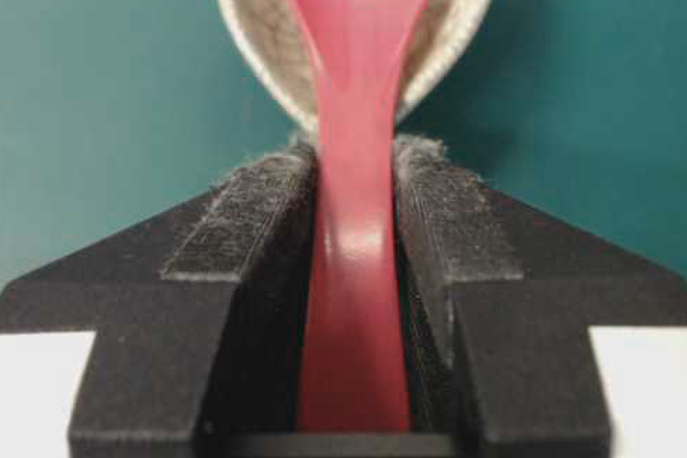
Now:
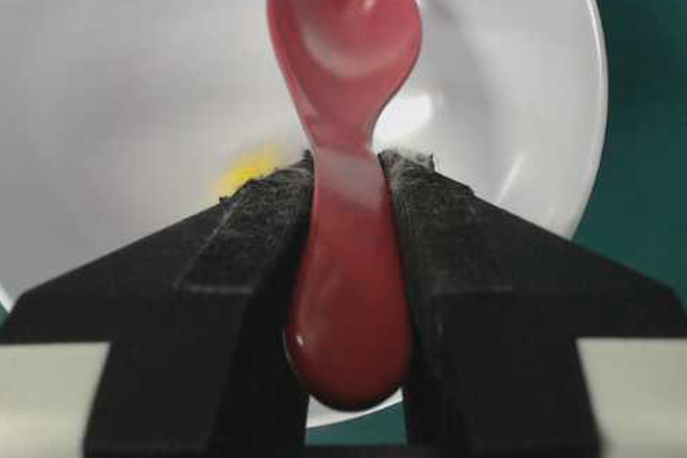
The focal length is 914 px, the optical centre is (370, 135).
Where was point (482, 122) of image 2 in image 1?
out of view
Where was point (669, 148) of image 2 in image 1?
out of view
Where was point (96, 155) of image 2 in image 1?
out of view
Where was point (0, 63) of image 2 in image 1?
out of view
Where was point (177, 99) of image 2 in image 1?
out of view
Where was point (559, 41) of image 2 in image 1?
out of view
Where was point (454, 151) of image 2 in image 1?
out of view
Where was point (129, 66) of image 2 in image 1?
out of view
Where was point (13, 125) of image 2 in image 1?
out of view
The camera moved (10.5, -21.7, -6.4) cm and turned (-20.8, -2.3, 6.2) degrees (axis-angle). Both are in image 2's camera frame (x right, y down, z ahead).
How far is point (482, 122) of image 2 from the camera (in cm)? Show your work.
Match in image 1: out of view, so can't triangulate
Depth by eye: about 24.4 cm
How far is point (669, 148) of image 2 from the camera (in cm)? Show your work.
Match in image 1: out of view, so can't triangulate
Depth by eye: about 27.0 cm
